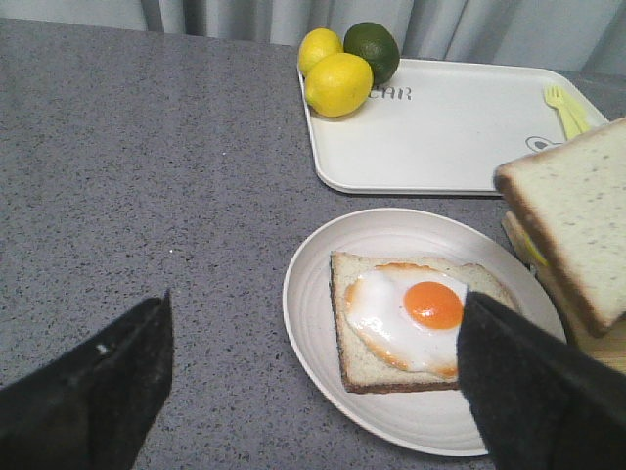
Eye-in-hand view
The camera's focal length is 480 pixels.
[request] What's the depth to the spot at 610,260? Reply in plain English.
[reply] Somewhere near 265 mm.
[request] If I drew a straight line from the spot at 364,400 to the spot at 60,260, how long would it be? Reply in plain English.
[reply] It's about 239 mm.
[request] Give me the range from the camera to the spot at 297,125. Reply in plain English.
[reply] Maybe 522 mm.
[request] Find the distance between the spot at 318,116 and the spot at 297,125. Reply in plain English.
[reply] Roughly 32 mm in a straight line.
[request] Give me the depth of the spot at 510,398. Reply in plain English.
[reply] 87 mm, roughly.
[request] is the spot at 60,260 further away than 700 mm from cam
(yes/no)
[reply] no
